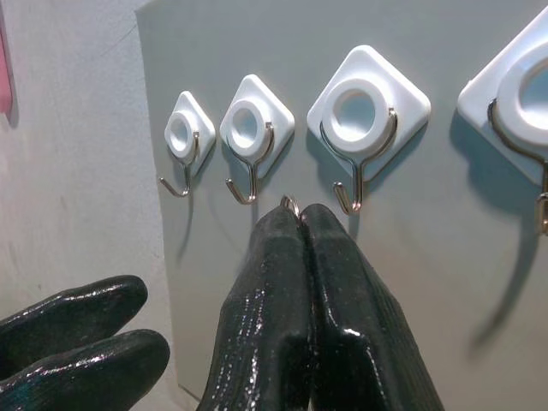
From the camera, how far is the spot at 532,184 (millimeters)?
99 mm or so.
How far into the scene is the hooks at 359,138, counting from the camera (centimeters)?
Close to 13.0 cm.
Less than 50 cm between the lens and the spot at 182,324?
Yes
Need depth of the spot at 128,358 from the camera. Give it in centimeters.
It's about 10.8 cm away.
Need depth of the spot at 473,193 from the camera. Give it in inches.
It's about 4.3 in away.
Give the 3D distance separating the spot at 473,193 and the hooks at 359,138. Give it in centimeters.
About 4.3 cm apart.
